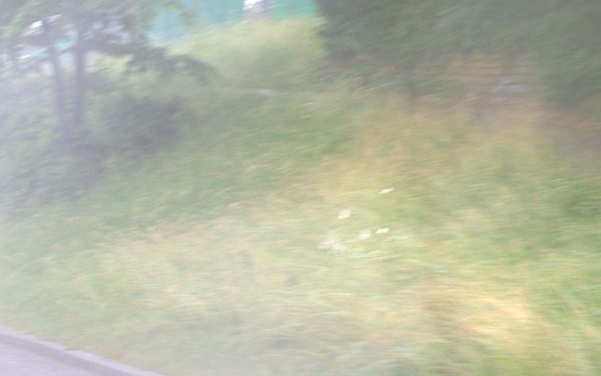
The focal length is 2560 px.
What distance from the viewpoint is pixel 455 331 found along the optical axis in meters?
13.3

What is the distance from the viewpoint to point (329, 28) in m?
43.7

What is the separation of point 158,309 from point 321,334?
323 centimetres

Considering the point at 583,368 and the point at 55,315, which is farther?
the point at 55,315

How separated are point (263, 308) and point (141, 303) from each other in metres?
2.52

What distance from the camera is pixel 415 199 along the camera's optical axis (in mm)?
18580

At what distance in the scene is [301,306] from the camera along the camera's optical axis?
1529 cm

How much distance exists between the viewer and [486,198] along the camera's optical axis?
705 inches

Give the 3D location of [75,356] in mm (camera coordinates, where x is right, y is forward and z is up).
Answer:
(-1531, 17488, -1146)

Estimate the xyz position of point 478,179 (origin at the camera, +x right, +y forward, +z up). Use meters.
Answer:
(1.28, 18.37, 0.06)

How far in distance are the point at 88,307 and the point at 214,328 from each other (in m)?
3.36

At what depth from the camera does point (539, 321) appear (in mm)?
12407

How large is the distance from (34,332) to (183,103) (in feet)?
37.8

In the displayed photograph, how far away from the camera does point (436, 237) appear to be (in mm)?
16493

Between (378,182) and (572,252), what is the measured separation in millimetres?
5944

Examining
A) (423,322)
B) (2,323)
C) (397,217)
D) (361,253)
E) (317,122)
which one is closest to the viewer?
(423,322)

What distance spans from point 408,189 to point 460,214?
1277 mm

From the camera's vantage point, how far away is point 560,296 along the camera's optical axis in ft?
42.2

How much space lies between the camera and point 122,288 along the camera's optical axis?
20084 millimetres

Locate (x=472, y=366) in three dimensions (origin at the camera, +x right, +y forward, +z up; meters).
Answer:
(0.88, 13.12, -0.90)

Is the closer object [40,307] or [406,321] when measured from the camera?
[406,321]

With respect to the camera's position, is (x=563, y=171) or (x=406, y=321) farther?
(x=563, y=171)

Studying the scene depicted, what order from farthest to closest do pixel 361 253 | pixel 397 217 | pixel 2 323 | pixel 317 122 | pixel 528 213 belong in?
pixel 317 122 → pixel 2 323 → pixel 397 217 → pixel 528 213 → pixel 361 253
